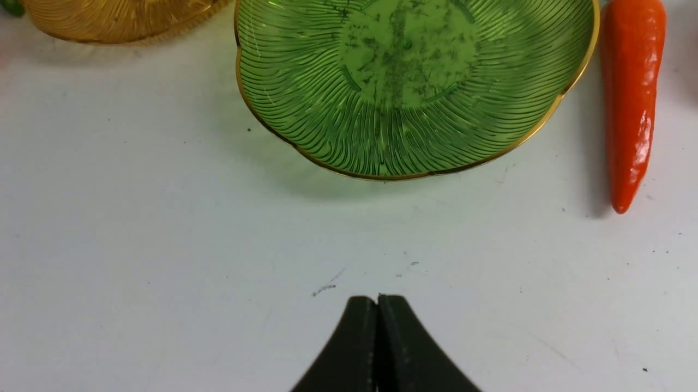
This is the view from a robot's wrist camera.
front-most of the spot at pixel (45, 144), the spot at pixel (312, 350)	The spot at pixel (312, 350).
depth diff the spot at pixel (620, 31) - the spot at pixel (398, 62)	-6.3 centimetres.
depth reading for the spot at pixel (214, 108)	39.5 centimetres.
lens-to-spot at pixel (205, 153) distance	38.3 centimetres.
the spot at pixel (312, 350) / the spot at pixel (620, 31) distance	28.3 centimetres.
